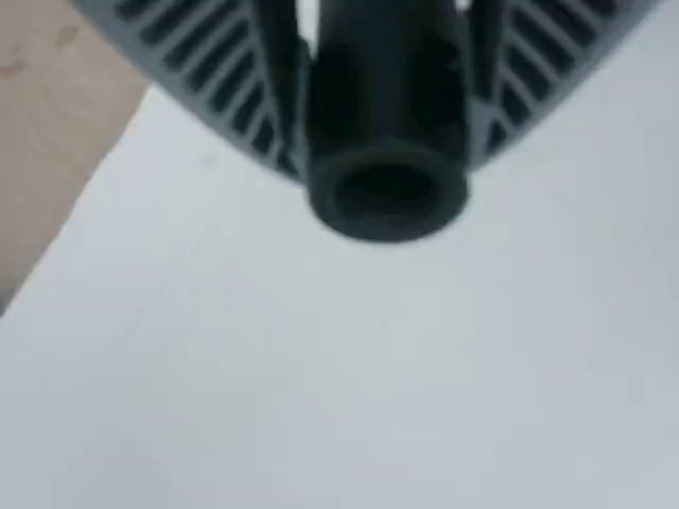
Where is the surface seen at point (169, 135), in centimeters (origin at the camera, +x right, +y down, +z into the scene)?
(-9.1, -6.0, 24.1)

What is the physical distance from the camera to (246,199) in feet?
0.827

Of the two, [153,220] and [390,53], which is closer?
[390,53]

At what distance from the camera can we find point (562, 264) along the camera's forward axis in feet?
0.953

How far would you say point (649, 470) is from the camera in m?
0.312

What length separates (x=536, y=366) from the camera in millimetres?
292

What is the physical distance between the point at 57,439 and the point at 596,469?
31.2cm

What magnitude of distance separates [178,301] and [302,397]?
0.276ft

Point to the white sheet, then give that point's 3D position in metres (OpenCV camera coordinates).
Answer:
(350, 382), at (0.000, 0.072, 0.269)

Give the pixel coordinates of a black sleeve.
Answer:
[389, 199]

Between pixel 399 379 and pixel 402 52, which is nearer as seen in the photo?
pixel 402 52

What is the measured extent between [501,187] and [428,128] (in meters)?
0.237

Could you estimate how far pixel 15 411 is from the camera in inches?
9.19

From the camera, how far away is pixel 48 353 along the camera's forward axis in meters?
0.235

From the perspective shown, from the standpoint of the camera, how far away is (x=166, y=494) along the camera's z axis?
250 mm

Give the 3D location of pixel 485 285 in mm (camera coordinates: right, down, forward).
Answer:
(79, 18, 282)

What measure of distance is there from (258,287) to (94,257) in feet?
0.265

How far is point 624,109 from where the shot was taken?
0.956 feet
